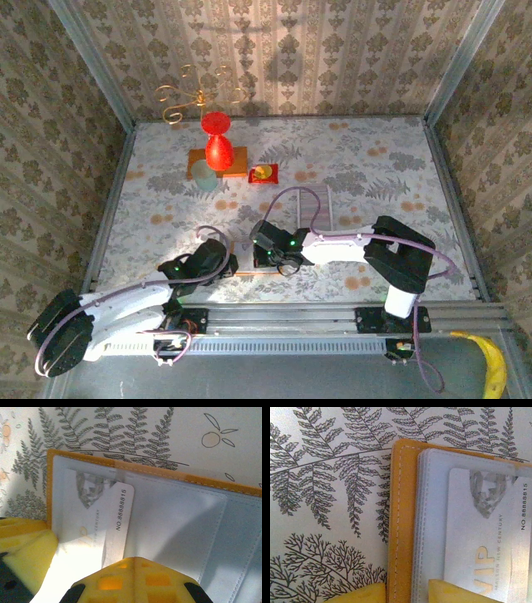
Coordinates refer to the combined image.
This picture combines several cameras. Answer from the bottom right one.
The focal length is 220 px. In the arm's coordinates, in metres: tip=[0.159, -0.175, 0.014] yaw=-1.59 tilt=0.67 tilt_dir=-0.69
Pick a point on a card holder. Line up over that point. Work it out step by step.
Card holder: at (401, 491)
Spot straight below the gripper: (406, 591)
Offset right in the picture ~ -0.003 m
Offset up in the picture ~ 0.044 m
Picture right, in the arm's axes = (cos(yaw), sin(yaw)) = (cos(-1.59), sin(-1.59)) = (-0.019, -1.000)
Picture up, in the arm's axes = (-sin(yaw), cos(yaw)) = (1.000, -0.019)
Move = offset right * picture right + offset up * picture up = -0.003 * (-0.019, -1.000) + 0.044 * (1.000, -0.019) = (0.044, 0.002) m
New position = tip + move = (0.159, -0.175) + (0.044, 0.002) = (0.203, -0.173) m
Distance to move = sqrt(0.044**2 + 0.002**2) = 0.044 m
Already lined up (within 0.02 m)? 0.044 >= 0.02, so no
